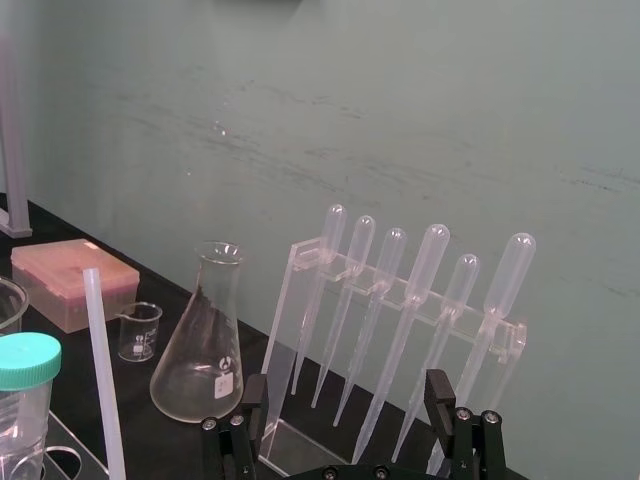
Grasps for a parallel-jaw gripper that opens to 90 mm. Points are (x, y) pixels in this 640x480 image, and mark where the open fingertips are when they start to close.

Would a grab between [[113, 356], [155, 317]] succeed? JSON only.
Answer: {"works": true}

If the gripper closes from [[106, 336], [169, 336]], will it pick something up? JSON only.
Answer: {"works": true}

